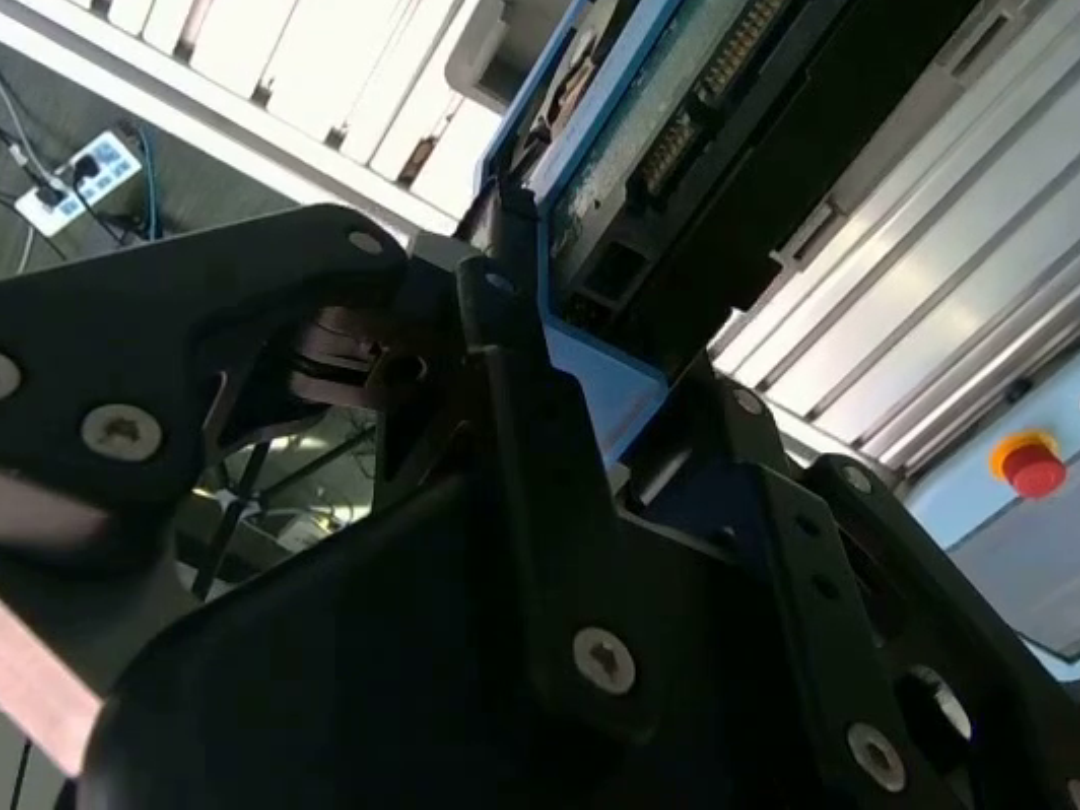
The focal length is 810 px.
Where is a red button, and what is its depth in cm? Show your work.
Location: (1032, 469)
Edges: (1013, 450), (1053, 490)
Span in the image = √((1053 - 1013)² + (490 - 450)²) = 57 px
Actual span ≈ 3.0 cm
Distance = focal length × actual span / span in the image = 810 × 3.0 / 57 = 42.6 cm
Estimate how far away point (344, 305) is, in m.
0.104
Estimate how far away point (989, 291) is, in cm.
44.2
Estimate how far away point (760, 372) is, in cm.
47.4
